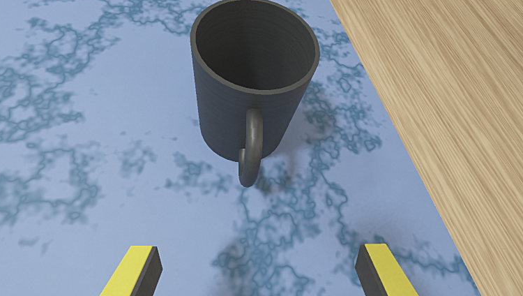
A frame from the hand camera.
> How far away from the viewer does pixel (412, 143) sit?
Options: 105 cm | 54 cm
105 cm
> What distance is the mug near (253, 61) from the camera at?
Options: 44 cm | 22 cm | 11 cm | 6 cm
22 cm
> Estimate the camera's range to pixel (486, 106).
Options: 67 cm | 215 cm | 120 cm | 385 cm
120 cm
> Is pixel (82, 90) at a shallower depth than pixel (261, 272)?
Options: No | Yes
No
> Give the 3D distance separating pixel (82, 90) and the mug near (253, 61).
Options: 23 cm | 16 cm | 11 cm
16 cm
